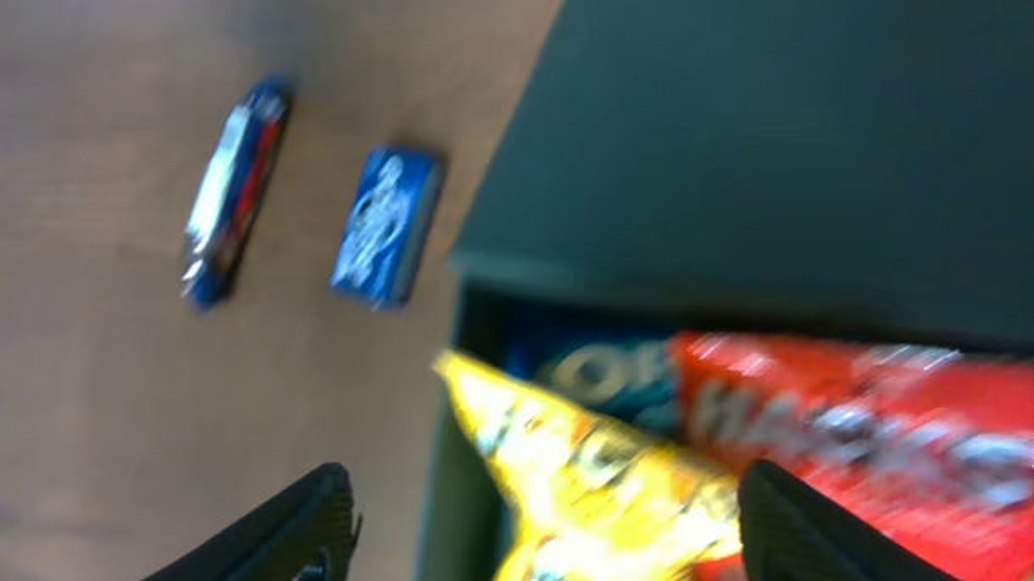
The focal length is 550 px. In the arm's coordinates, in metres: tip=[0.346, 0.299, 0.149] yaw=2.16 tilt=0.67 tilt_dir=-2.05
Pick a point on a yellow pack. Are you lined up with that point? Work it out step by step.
Yellow pack: at (629, 510)
Going straight down, the gripper lands at: (630, 453)
Offset right in the image ≈ -0.002 m
Offset up in the image ≈ -0.017 m
Image right, in the arm's axes = (cos(yaw), sin(yaw)) = (cos(2.16), sin(2.16)) = (-0.556, 0.831)
Image up, in the arm's axes = (-sin(yaw), cos(yaw)) = (-0.831, -0.556)
Move = offset right × image right + offset up × image up = -0.002 × (-0.556, 0.831) + (-0.017) × (-0.831, -0.556) = (0.015, 0.008) m
Goal = tip + move = (0.346, 0.299) + (0.015, 0.008) = (0.361, 0.307) m
Distance to move = √(0.015² + 0.008²) = 0.017 m
Lined up (within 0.02 m)? 0.017 < 0.02, so yes
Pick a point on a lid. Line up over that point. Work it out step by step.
Lid: at (786, 160)
Going straight down, the gripper lands at: (630, 453)
Offset right in the image ≈ 0.049 m
Offset up in the image ≈ 0.093 m
Image right, in the arm's axes = (cos(yaw), sin(yaw)) = (cos(2.16), sin(2.16)) = (-0.556, 0.831)
Image up, in the arm's axes = (-sin(yaw), cos(yaw)) = (-0.831, -0.556)
Move = offset right × image right + offset up × image up = 0.049 × (-0.556, 0.831) + 0.093 × (-0.831, -0.556) = (-0.105, -0.011) m
Goal = tip + move = (0.346, 0.299) + (-0.105, -0.011) = (0.241, 0.288) m
Distance to move = √((-0.105)² + (-0.011)²) = 0.106 m
Lined up to begin with (within 0.02 m)? 0.106 ≥ 0.02, so no
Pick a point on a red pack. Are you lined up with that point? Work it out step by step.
Red pack: at (934, 435)
Going straight down, the gripper lands at: (630, 453)
Offset right in the image ≈ 0.083 m
Offset up in the image ≈ 0.007 m
Image right, in the arm's axes = (cos(yaw), sin(yaw)) = (cos(2.16), sin(2.16)) = (-0.556, 0.831)
Image up, in the arm's axes = (-sin(yaw), cos(yaw)) = (-0.831, -0.556)
Move = offset right × image right + offset up × image up = 0.083 × (-0.556, 0.831) + 0.007 × (-0.831, -0.556) = (-0.052, 0.065) m
Goal = tip + move = (0.346, 0.299) + (-0.052, 0.065) = (0.294, 0.364) m
Distance to move = √((-0.052)² + 0.065²) = 0.083 m
Lined up (within 0.02 m)? 0.083 ≥ 0.02, so no
